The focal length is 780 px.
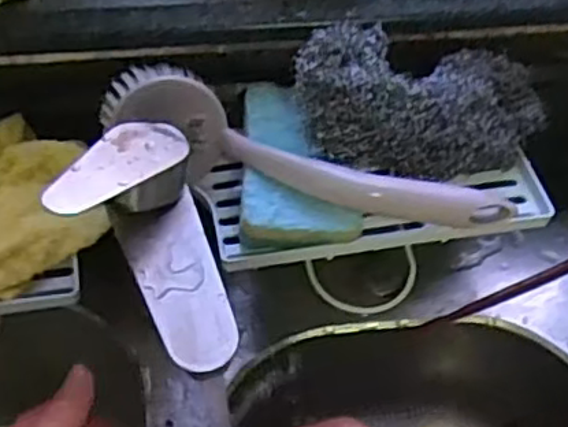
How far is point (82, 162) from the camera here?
396mm

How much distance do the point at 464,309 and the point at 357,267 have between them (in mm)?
79

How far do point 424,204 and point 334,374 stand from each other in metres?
0.25

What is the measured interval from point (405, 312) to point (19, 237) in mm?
255

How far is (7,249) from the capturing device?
431 mm

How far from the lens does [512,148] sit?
0.50 metres

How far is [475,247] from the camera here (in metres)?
0.56

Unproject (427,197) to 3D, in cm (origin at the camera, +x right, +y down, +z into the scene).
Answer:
(8.1, -0.9, 44.0)

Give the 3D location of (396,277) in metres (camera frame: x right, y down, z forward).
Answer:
(0.079, 0.045, 0.547)

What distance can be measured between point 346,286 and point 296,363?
0.282ft

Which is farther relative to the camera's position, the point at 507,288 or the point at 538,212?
the point at 507,288

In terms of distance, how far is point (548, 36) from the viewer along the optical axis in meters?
0.50

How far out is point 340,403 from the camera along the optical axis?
25.20 inches

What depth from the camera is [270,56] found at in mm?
483

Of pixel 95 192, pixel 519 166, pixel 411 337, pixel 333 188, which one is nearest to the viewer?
pixel 95 192

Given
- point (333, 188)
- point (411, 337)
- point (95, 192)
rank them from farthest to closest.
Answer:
1. point (411, 337)
2. point (333, 188)
3. point (95, 192)

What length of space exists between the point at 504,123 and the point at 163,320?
0.25 metres

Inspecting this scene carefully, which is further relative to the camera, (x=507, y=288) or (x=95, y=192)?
(x=507, y=288)

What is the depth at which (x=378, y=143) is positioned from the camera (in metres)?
0.46

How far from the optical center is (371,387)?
2.096ft

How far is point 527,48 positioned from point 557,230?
0.14m

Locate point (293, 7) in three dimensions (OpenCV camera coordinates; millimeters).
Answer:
(6, -123, 472)

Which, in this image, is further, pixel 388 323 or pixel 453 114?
pixel 388 323
